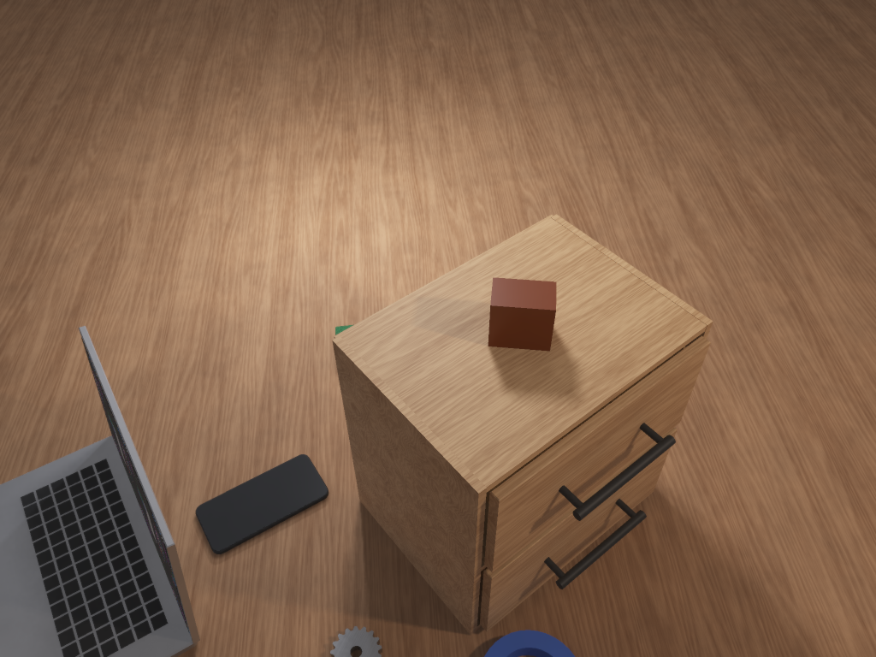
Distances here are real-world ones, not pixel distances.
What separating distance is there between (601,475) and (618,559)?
19.5 centimetres

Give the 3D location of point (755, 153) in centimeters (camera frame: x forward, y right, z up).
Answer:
(150.3, 63.9, 35.2)

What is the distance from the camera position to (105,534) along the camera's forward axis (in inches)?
36.88

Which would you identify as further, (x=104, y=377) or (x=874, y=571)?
(x=874, y=571)

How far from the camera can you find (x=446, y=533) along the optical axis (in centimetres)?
75.1

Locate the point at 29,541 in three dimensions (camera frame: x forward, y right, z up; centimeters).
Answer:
(93.1, -50.9, -26.6)

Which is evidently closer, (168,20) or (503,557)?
(503,557)

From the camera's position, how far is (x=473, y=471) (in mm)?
643

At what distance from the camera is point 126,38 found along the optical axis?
1875mm

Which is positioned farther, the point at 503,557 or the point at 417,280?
the point at 417,280

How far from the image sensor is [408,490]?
30.87 inches

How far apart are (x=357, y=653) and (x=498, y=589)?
0.191 metres

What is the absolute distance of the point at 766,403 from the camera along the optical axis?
3.539 feet

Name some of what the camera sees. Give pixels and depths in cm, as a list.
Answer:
- laptop (91, 554): 91.8 cm

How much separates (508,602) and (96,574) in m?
0.495

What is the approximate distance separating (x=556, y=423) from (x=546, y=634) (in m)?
0.301

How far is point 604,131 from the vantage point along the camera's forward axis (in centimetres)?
156.4

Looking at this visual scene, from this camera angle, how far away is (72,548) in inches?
36.33
